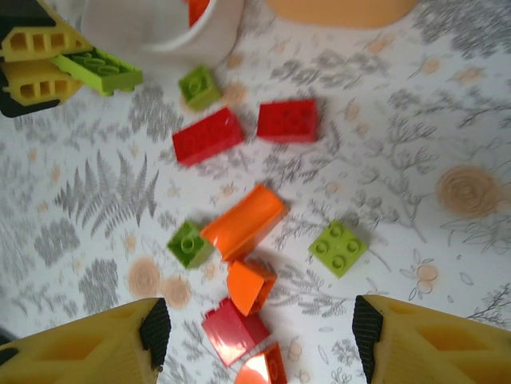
Operator: Suppose the red lego located at <215, 134> is centered in the frame; which way should the camera turn to center the long green lego located at <100, 70> instead, left or right?
Robot: Left
Operator: As a shutter curtain closes across the frame starting from the right, which is hidden last, the long green lego located at <100, 70> or the red lego located at <215, 134>?
Robot: The long green lego
